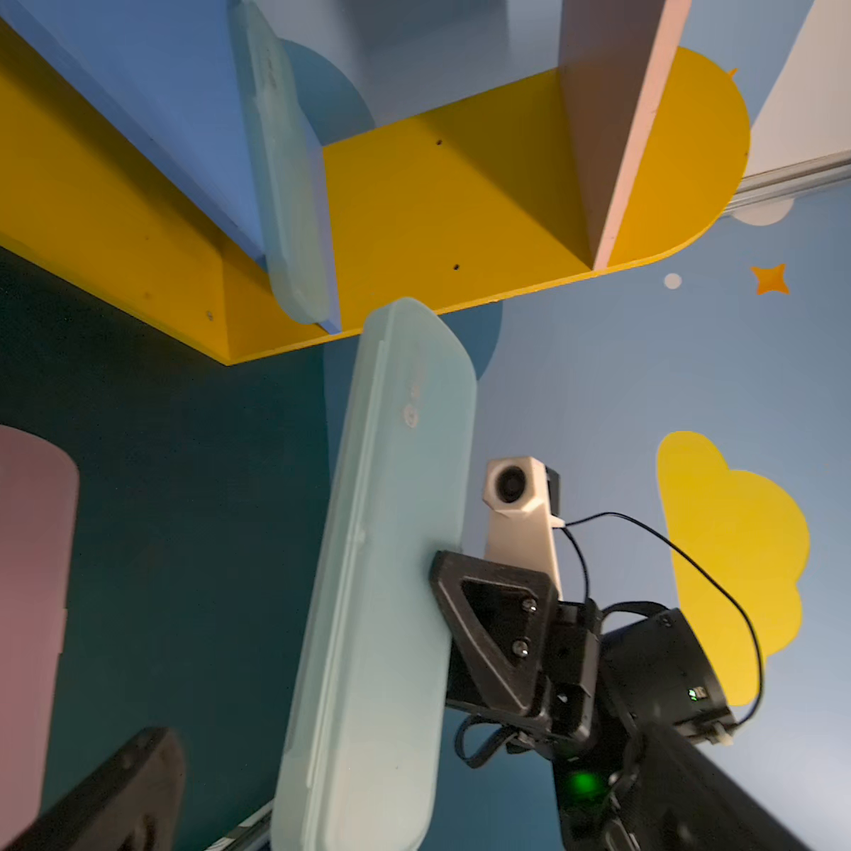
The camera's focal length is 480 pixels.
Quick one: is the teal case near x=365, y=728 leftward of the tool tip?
Yes
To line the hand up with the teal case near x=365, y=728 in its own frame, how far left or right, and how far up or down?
Left: 1.6cm, then down: 6.6cm
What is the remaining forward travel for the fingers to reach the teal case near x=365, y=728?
4.9cm
